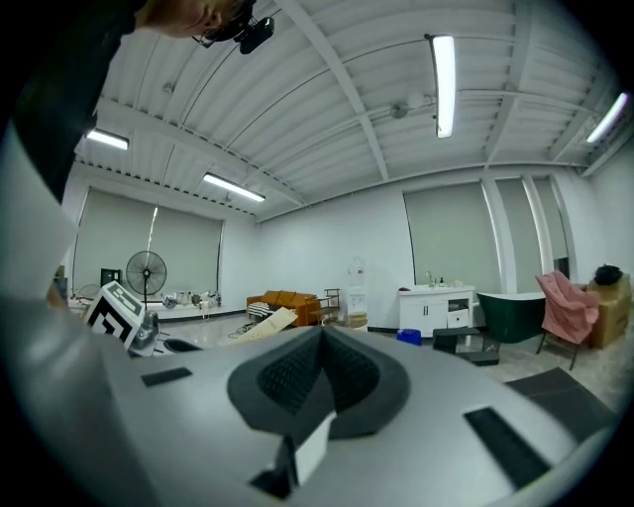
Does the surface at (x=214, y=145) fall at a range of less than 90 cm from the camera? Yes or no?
No.
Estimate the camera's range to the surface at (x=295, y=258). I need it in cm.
About 362.2 cm.
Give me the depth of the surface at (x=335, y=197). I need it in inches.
About 129.1 in.
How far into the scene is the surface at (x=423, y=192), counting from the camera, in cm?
About 236.1 cm.
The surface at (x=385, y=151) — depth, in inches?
About 79.3 in.
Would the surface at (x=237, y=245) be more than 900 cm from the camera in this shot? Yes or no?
No.
